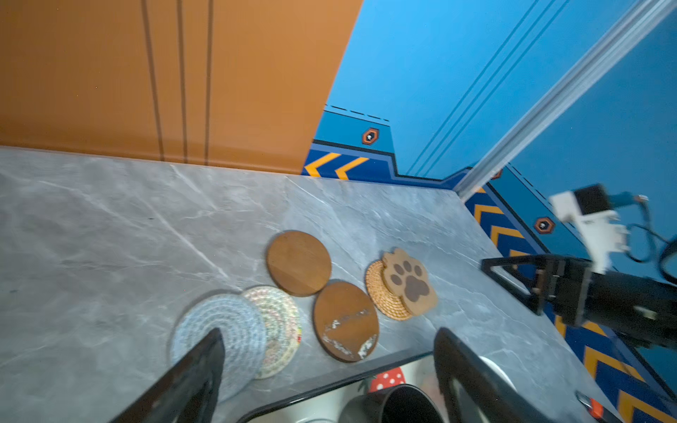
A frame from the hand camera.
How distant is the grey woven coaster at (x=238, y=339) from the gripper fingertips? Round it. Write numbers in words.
Twenty-five centimetres.
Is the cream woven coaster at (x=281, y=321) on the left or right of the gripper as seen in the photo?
Left.
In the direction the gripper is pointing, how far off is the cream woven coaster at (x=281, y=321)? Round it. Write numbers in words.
Seventeen centimetres.
